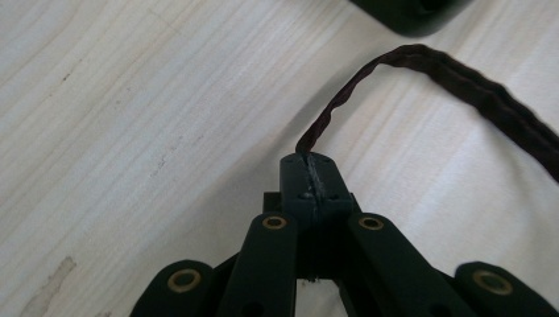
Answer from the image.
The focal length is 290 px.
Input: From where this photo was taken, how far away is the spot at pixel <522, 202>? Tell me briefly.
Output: 4.9 inches.
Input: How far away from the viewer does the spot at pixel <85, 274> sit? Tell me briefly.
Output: It's about 4.7 inches away.
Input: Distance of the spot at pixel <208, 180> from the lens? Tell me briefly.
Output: Close to 4.8 inches.
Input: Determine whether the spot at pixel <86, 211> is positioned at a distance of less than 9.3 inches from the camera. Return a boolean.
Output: true
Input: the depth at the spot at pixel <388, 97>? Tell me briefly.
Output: Roughly 5.0 inches.
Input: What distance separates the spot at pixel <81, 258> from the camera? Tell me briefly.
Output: It's 4.7 inches away.
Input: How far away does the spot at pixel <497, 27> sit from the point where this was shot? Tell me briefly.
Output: 5.1 inches, roughly.
